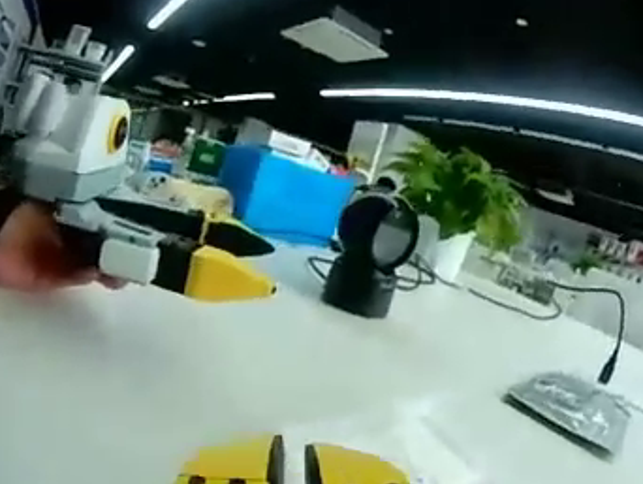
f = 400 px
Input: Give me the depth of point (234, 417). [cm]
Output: 18.8
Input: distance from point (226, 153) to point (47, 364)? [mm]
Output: 678
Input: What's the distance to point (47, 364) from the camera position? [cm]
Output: 16.7
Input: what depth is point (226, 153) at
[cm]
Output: 79.6
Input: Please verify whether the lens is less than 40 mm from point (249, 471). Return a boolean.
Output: false
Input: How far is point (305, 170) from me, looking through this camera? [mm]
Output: 728
